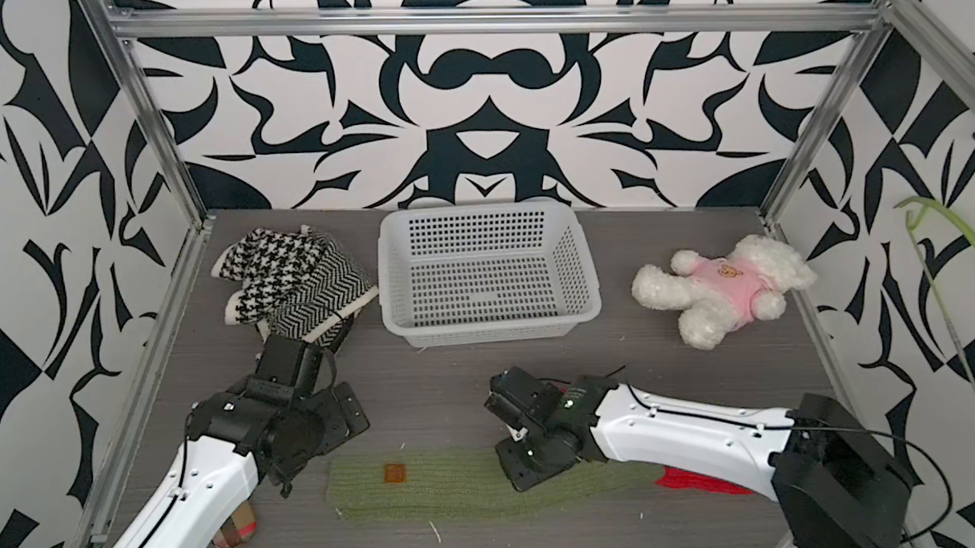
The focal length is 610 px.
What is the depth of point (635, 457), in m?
0.589
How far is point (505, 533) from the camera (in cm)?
84.2
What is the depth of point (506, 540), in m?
0.837
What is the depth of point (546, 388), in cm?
69.1
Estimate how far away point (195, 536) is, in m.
0.473
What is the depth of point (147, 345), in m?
1.087
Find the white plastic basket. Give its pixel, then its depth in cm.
(447, 279), 111.3 cm
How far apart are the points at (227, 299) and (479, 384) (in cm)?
42.2
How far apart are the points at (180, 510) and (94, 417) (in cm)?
56.9
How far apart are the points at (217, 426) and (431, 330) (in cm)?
43.6
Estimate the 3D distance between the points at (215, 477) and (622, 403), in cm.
37.7
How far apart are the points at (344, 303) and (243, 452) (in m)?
0.488
